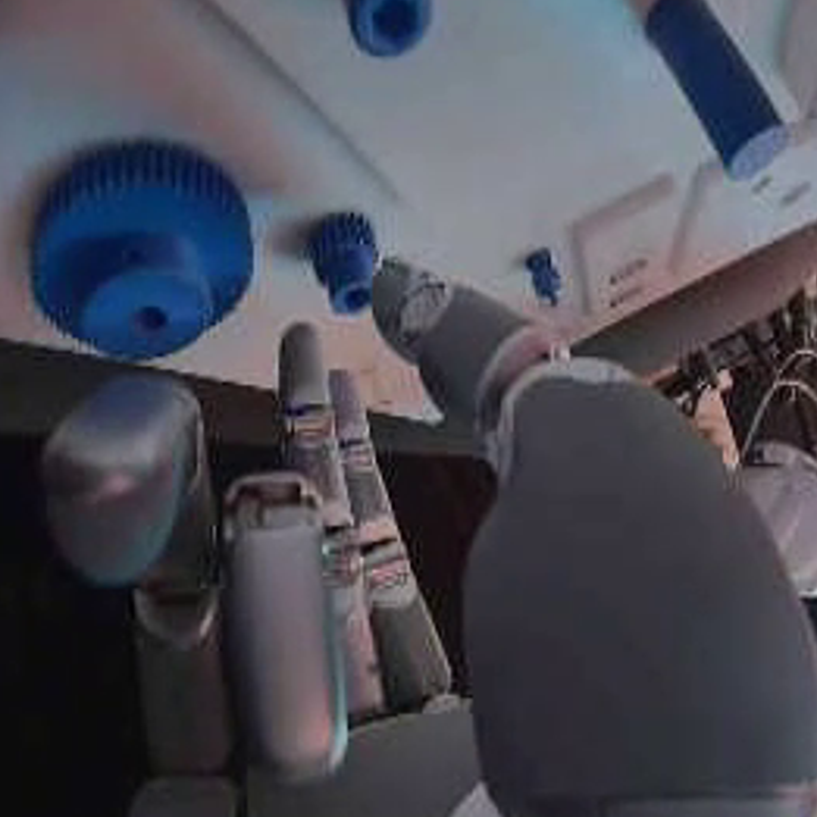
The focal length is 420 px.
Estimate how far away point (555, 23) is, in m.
0.077
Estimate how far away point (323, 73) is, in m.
0.073
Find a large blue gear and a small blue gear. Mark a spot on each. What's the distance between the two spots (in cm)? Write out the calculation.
Large blue gear: pixel (136, 248), depth ≈ 7.6 cm
Small blue gear: pixel (349, 248), depth ≈ 12.3 cm
Difference across the image ≈ 4.3 cm
Depth difference = 12.3 − 7.6 = 4.7 cm
Total distance = √(difference across the image² + depth difference²) = √(4.3² + 4.7²) = 6.4 cm
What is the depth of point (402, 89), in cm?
8.5
